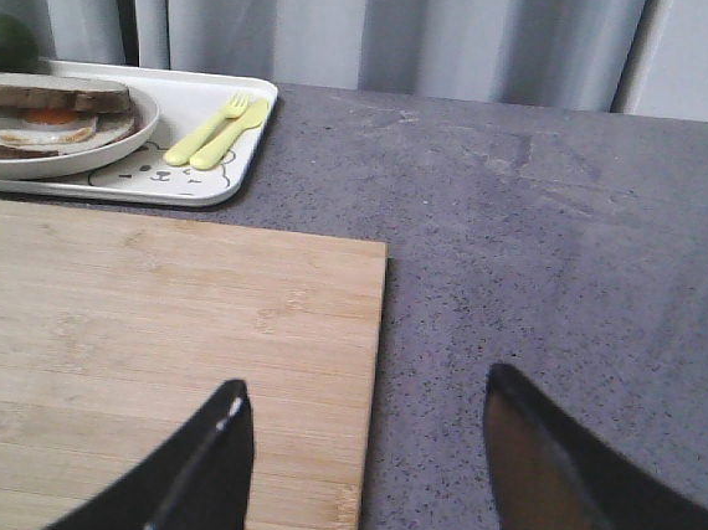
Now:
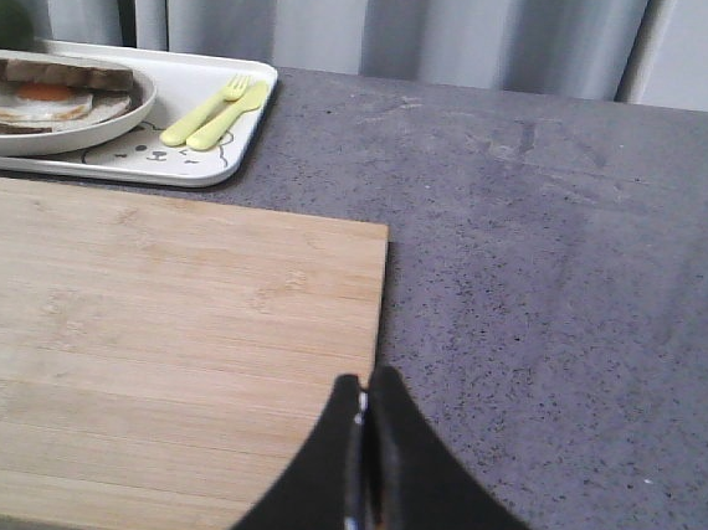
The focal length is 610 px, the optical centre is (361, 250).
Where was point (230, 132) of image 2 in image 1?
[232, 150]
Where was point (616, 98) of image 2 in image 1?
[612, 109]
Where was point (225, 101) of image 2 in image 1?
[226, 119]
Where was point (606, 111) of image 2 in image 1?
[602, 122]
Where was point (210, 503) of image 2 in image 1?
hidden
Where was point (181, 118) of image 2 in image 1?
[185, 137]
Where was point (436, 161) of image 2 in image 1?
[434, 176]
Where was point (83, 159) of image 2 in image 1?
[89, 181]
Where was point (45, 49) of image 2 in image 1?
[50, 70]
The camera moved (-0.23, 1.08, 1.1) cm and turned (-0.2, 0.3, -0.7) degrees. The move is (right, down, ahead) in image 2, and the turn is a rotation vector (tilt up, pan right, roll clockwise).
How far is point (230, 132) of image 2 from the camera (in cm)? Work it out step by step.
In image 1: (232, 150)
Lens distortion: small
Corrected for the turn = (232, 150) rotated by (0.2, -0.3, 0.7) degrees = (230, 146)
Parallax in y = 146 - 132 = 14 px
Pixels from centre = 146 - 250 = -104 px
Depth = (focal length * move down - pixels from centre * move ahead) / parallax = (610 * 1.08 - (-104) * 1.1) / 14 = (658.8 - (-114.4)) / 14 = 773.2 / 14 = 55.2 cm
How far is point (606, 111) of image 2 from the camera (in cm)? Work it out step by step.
In image 1: (602, 122)
Lens distortion: small
Corrected for the turn = (602, 122) rotated by (0.2, -0.3, 0.7) degrees = (600, 123)
Parallax in y = 123 - 111 = 12 px
Pixels from centre = 123 - 250 = -127 px
Depth = (focal length * move down - pixels from centre * move ahead) / parallax = (610 * 1.08 - (-127) * 1.1) / 12 = (658.8 - (-139.7)) / 12 = 798.5 / 12 = 66.5 cm
